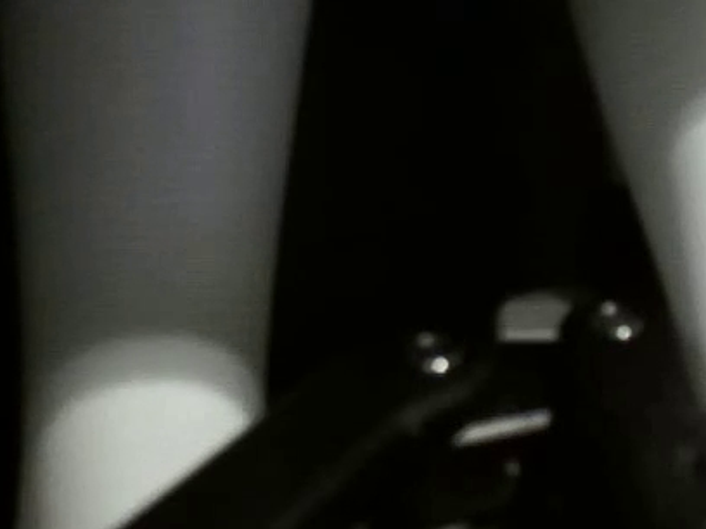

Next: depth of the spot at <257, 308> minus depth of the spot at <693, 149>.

1.1 inches

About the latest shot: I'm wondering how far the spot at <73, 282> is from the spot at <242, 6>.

1.5 inches

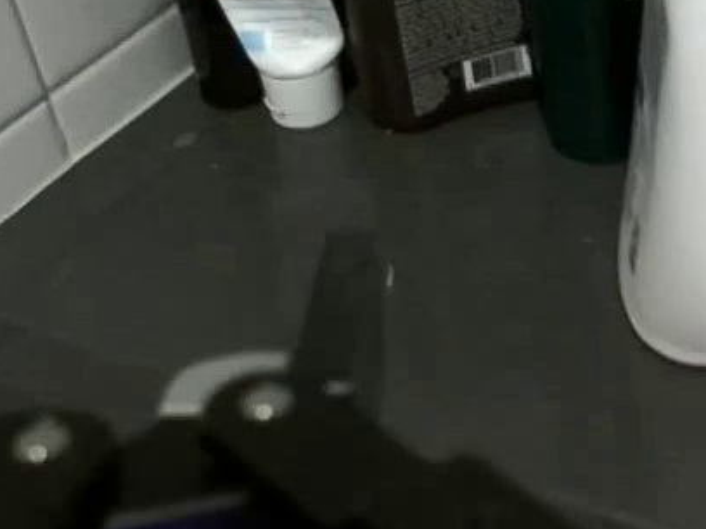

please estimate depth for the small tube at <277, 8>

17.8 inches

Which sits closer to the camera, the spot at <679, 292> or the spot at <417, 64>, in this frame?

the spot at <679, 292>

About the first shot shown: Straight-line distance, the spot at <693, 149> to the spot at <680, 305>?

0.7 inches

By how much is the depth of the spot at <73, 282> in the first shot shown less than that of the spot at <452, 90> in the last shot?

11.9 inches

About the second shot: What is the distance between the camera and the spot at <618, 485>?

12.6 inches

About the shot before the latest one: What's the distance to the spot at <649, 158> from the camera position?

5.4 inches

